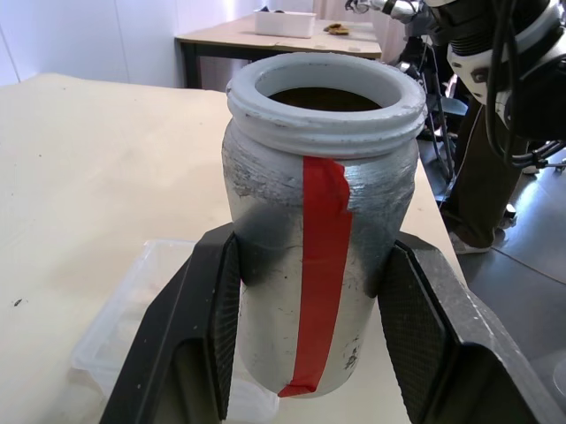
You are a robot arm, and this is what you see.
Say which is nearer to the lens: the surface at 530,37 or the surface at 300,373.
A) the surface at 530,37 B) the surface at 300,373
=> B
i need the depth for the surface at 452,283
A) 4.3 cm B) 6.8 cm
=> B
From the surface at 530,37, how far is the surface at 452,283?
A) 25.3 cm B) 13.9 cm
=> A
